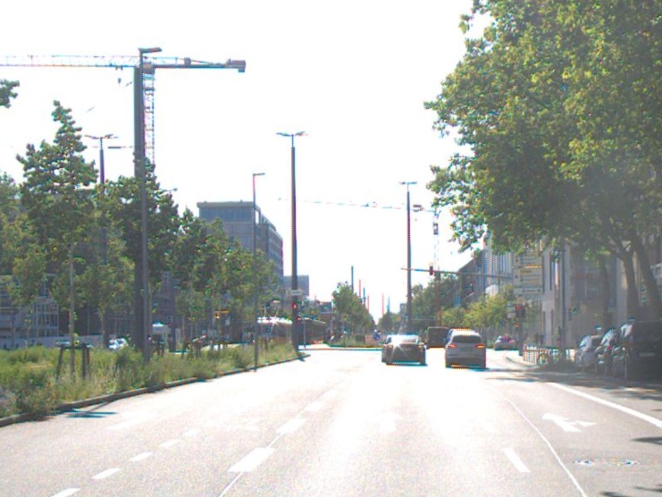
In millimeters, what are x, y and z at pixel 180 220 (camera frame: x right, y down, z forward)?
(-4646, -802, 44885)

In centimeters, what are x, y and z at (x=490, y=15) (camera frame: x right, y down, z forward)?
(278, -386, 2524)

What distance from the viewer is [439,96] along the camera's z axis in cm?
6516

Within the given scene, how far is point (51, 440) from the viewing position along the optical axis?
64.9ft

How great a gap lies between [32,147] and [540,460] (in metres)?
19.1

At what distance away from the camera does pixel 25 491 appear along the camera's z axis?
13.8 m

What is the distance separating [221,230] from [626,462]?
157 ft

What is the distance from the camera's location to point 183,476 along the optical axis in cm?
1506

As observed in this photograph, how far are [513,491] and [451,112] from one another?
61.1 metres

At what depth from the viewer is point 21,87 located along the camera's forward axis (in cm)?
2307

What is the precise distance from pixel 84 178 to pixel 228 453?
600 inches

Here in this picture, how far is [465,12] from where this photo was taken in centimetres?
2372

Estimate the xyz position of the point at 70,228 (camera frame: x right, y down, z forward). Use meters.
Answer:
(-5.69, -0.41, 31.96)

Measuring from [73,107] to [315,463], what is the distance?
17864 mm

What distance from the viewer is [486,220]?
74219 mm

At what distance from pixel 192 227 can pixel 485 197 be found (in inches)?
949

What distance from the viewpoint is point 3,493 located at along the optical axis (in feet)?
44.9

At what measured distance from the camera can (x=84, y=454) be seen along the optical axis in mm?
17653
